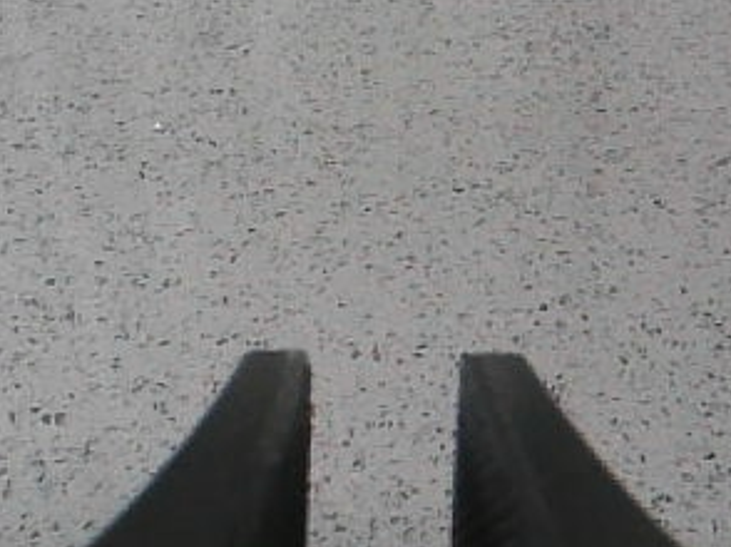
Prompt: Need the closer of point [43, 63] and point [212, 319] to the camera.
Response: Point [212, 319].

